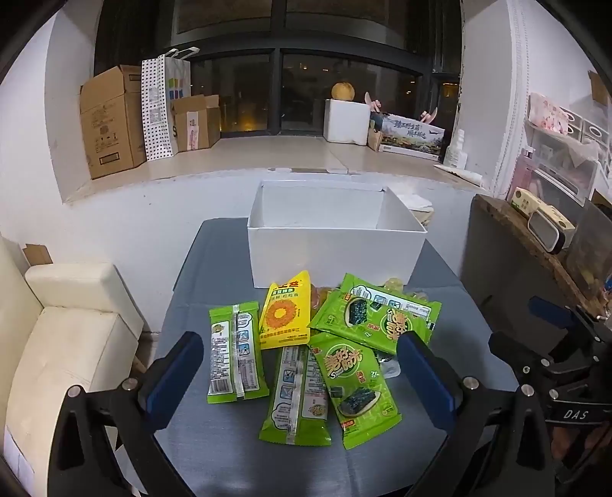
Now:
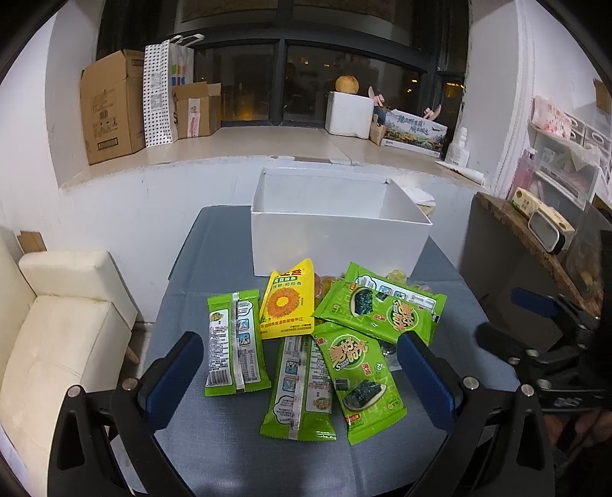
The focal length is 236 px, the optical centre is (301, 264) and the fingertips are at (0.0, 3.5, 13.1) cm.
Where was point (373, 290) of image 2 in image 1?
[367, 300]
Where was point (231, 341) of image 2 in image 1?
[231, 351]
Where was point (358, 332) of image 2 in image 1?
[352, 341]
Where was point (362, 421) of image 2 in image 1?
[356, 426]
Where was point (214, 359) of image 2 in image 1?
[215, 368]
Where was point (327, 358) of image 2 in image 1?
[322, 367]
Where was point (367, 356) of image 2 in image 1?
[361, 365]
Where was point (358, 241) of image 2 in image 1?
[354, 252]
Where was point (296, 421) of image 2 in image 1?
[293, 427]
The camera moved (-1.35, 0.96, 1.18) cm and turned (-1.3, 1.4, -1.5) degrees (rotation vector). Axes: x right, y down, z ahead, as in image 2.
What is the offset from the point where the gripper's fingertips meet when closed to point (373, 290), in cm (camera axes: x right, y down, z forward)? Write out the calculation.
In image 1: (367, 300)
Lens distortion: small
Without the rotation = (367, 300) rotated by (1.3, -1.4, 1.5) degrees = (360, 296)
Shift in x = 360 − 373 = -13 px
Pixels from centre = 360 − 301 = 59 px
Depth = (focal length × move right − pixels from centre × move ahead) / shift = (236 × (-1.35) − 59 × 1.18) / (-13) = (-318.6 − 69.62) / (-13) = -388.22 / (-13) = 29.9 cm
Right of the camera ≈ 9.4 cm
Down from the camera ≈ 3.4 cm
Offset = (right, down, depth) − fingertips = (9.4, 3.4, 29.9) − (0.0, 3.5, 13.1) = (9.4, -0.1, 16.8) cm
If I closed now, would that point be between the fingertips? no
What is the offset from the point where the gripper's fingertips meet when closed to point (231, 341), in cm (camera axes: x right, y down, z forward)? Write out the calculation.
In image 1: (231, 351)
Lens distortion: small
Without the rotation = (231, 351) rotated by (1.3, -1.4, 1.5) degrees = (223, 344)
Shift in x = 223 − 231 = -8 px, too small to triangulate
Estimated depth ≈ 27.1 cm
Right of the camera ≈ -8.7 cm
Down from the camera ≈ 9.4 cm
Offset = (right, down, depth) − fingertips = (-8.7, 9.4, 27.1) − (0.0, 3.5, 13.1) = (-8.7, 5.9, 14.0) cm
If I closed now, would that point be between the fingertips? no
